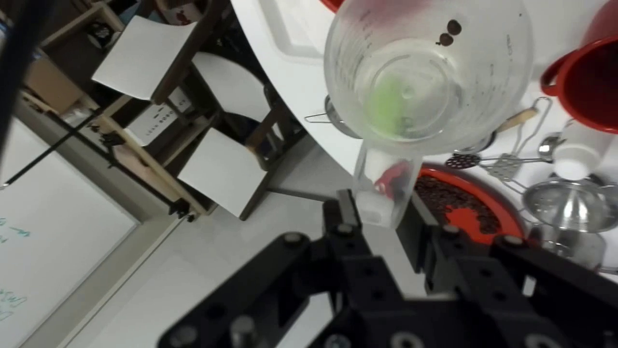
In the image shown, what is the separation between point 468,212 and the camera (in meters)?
0.598

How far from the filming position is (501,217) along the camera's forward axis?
56.4cm

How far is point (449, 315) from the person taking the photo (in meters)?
0.092

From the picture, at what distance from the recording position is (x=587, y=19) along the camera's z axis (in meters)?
0.309

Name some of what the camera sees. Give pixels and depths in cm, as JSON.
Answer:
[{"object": "steel bowl", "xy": [565, 208], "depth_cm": 48.3}]

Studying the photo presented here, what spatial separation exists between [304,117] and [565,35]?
0.460 meters

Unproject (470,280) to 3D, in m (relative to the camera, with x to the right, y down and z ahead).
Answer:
(0.043, 0.028, 0.096)

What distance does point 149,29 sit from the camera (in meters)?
1.310

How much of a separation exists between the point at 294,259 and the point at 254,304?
0.022 metres

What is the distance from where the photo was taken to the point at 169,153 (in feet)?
5.764

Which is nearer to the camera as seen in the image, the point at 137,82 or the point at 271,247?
the point at 271,247

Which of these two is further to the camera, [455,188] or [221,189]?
[221,189]

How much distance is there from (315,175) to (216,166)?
407 mm

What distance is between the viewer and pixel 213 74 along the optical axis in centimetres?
164.4

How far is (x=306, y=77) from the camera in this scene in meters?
0.615

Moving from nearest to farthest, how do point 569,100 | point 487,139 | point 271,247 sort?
1. point 271,247
2. point 569,100
3. point 487,139

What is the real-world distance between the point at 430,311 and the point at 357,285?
0.066 ft

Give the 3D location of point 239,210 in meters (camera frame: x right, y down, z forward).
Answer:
(-0.281, 0.140, 1.401)
